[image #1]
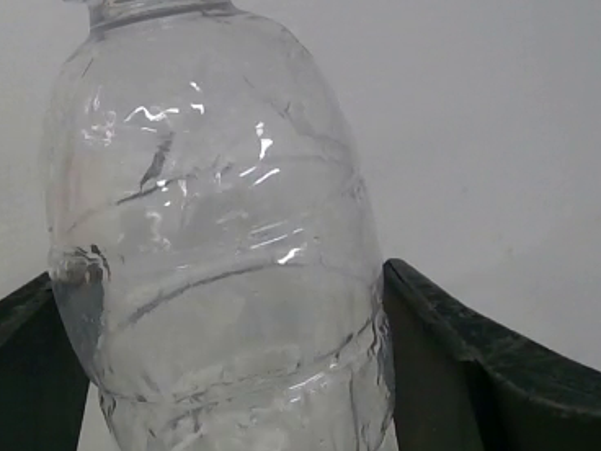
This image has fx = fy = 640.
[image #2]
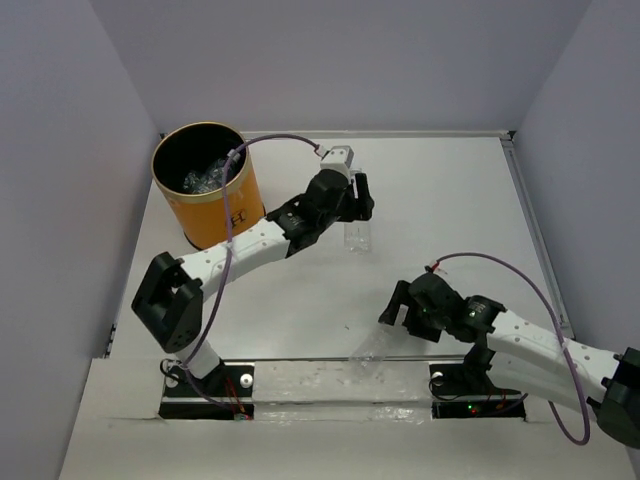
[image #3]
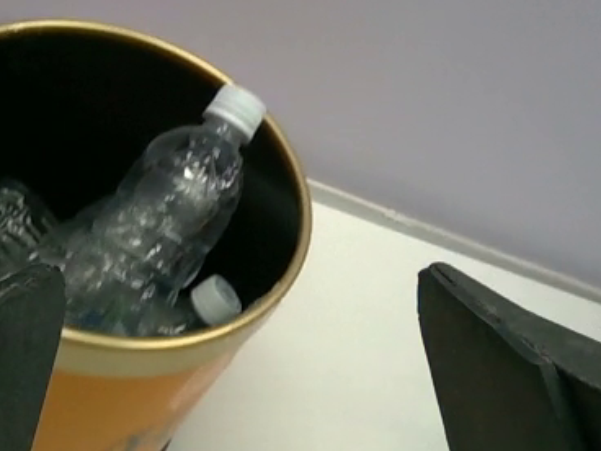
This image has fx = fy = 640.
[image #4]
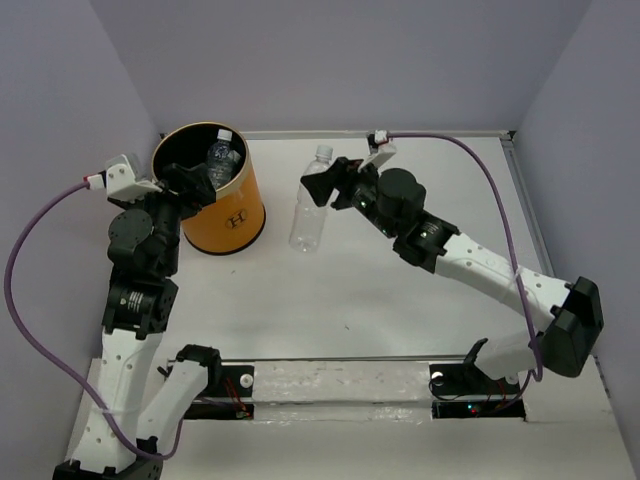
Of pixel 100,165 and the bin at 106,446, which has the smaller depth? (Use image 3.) The bin at 106,446.
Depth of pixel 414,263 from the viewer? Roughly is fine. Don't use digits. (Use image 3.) Seven hundred eighty-six millimetres.
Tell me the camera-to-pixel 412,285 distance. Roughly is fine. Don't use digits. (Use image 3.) Seven hundred sixty-one millimetres.
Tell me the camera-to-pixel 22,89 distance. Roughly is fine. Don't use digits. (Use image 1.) Two hundred seventy millimetres.
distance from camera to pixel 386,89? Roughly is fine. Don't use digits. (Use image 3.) Seven hundred nine millimetres.
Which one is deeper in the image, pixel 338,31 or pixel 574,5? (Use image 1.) Pixel 574,5.
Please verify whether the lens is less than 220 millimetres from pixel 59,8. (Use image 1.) No.
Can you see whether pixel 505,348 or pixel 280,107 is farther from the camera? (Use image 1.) Pixel 280,107.
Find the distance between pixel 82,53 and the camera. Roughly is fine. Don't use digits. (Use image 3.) Three hundred eighty-eight millimetres.
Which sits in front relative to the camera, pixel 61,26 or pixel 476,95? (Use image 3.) Pixel 61,26.
